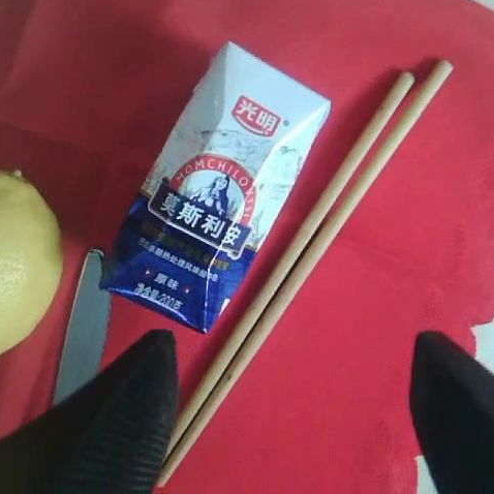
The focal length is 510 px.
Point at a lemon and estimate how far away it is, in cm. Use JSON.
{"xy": [12, 248], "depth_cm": 18.4}
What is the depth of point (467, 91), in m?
0.239
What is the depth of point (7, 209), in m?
0.185
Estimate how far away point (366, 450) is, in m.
0.258
